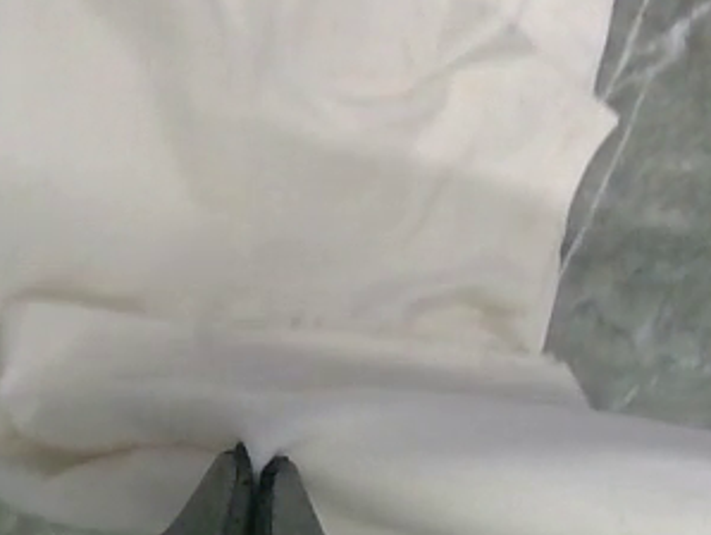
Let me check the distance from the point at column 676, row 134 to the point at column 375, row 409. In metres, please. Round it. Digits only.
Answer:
0.34
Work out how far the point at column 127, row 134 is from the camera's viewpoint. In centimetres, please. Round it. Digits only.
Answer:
31
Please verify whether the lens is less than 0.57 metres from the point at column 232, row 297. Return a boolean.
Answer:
true
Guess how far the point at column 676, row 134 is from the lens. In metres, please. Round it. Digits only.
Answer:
0.46
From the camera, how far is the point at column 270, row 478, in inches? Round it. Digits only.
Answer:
5
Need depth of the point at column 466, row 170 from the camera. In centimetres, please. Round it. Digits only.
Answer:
39
